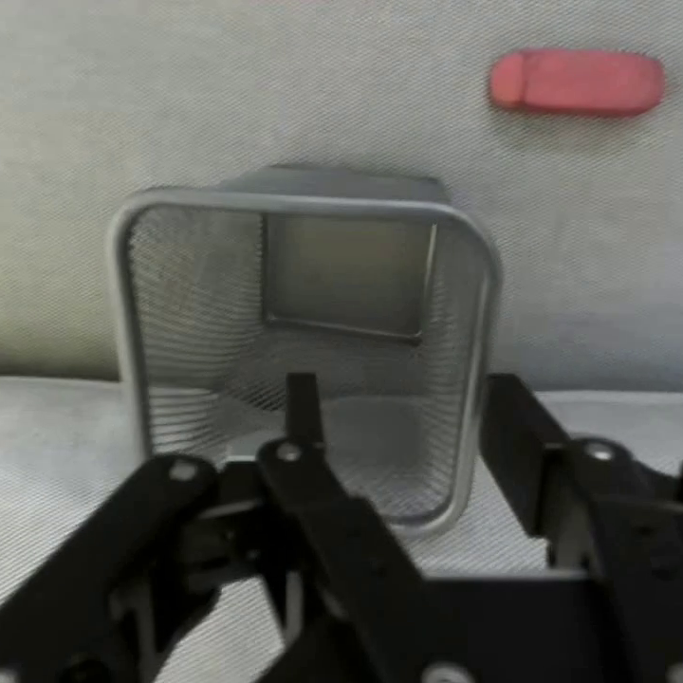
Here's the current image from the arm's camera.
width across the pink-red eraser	0.9 inches
